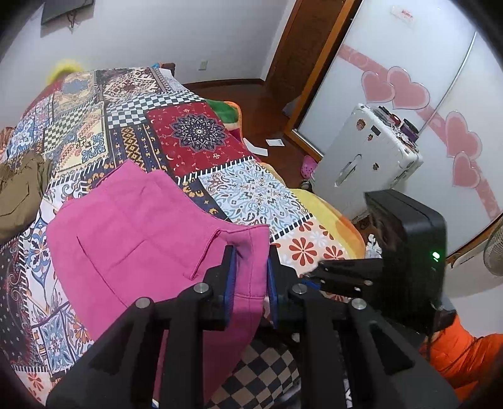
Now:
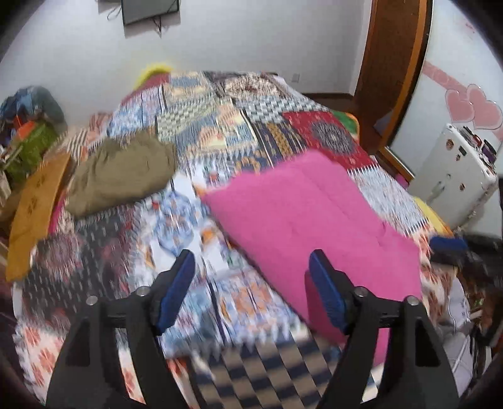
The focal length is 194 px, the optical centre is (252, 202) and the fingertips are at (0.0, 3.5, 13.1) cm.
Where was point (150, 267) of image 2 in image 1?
[29, 297]
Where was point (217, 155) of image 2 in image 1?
[73, 174]
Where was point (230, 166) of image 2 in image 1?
[83, 185]
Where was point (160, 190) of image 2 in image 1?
[35, 217]
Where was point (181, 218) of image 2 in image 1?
[44, 247]
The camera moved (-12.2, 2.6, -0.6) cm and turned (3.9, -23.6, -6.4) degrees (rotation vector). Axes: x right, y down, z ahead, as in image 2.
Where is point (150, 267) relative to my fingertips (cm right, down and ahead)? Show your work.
Same point in image 1: (29, 297)
Lens distortion: too large to triangulate
Depth by eye ≈ 19.6 cm
Right of the camera ≈ -12.0 cm
Down from the camera ≈ 7.6 cm
From the fingertips = (right, down, depth) - fingertips = (-12.0, 7.6, 19.6) - (0.0, 3.5, 13.1) = (-12.0, 4.1, 6.5) cm
Would the fingertips close on that exact spot? no
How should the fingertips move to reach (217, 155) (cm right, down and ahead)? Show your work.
Same point in image 1: (73, 174)
Lens distortion: too large to triangulate
Depth by eye ≈ 32.5 cm
Right of the camera ≈ -6.0 cm
Down from the camera ≈ -8.1 cm
From the fingertips = (right, down, depth) - fingertips = (-6.0, -8.1, 32.5) - (0.0, 3.5, 13.1) = (-6.0, -11.6, 19.4) cm
Would the fingertips close on that exact spot? no
